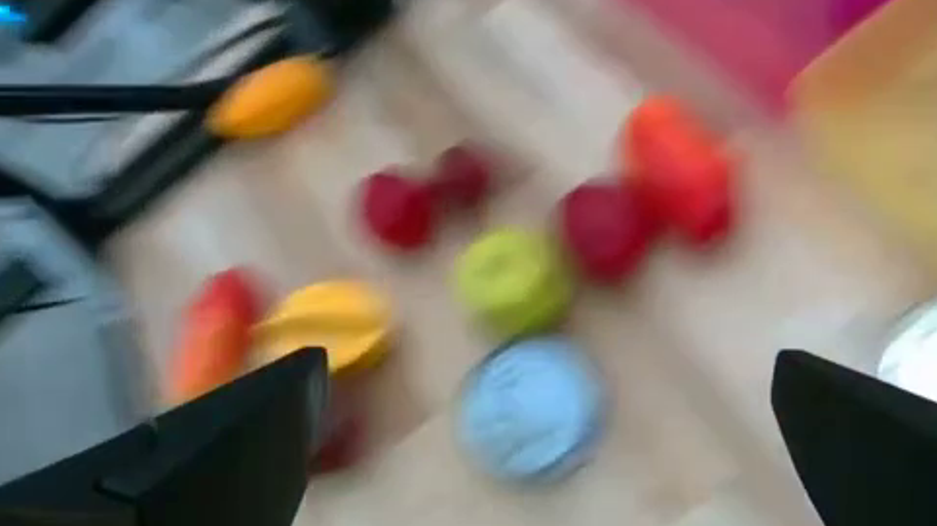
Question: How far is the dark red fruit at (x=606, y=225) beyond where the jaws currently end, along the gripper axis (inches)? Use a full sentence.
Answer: Ignoring sideways offset, the dark red fruit at (x=606, y=225) is ahead of the fingertips along the approach axis by 11.5 in.

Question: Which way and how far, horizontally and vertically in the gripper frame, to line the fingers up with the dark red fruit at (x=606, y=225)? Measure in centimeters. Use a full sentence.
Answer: The in-plane displacement from the gripper axis to the dark red fruit at (x=606, y=225) amounts to 6.0 cm to the right and 6.2 cm down.

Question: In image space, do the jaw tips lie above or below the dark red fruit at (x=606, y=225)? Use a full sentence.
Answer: The jaw tips appear below the dark red fruit at (x=606, y=225) in the picture.

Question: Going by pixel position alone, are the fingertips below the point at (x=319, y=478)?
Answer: No.

